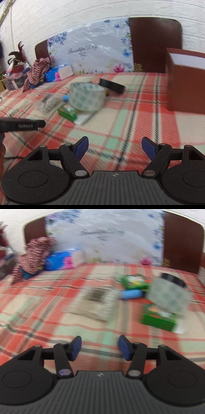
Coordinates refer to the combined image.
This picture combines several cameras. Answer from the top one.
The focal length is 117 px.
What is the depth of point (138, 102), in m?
0.276
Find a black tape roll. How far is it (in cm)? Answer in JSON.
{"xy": [112, 85], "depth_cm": 29.1}
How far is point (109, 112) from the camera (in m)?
0.256
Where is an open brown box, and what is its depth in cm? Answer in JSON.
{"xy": [204, 91], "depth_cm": 17.7}
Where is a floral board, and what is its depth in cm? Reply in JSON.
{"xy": [90, 52], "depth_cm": 48.1}
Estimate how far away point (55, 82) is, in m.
0.492
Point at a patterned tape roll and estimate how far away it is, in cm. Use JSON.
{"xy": [87, 97], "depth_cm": 23.4}
